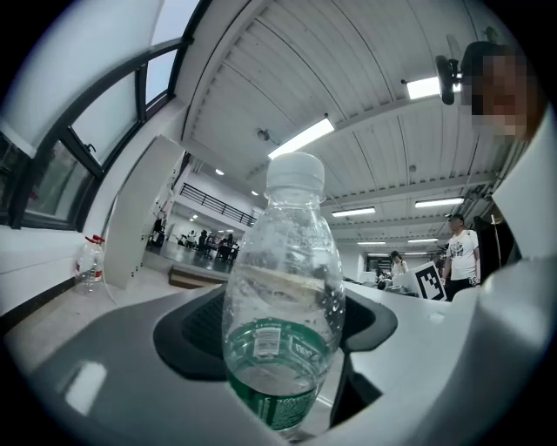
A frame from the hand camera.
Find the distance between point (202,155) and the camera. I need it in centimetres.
268.8 cm or so.
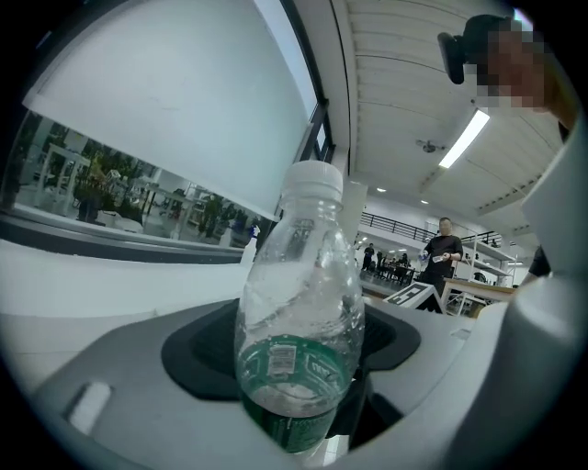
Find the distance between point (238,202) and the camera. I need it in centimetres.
87.9 cm or so.
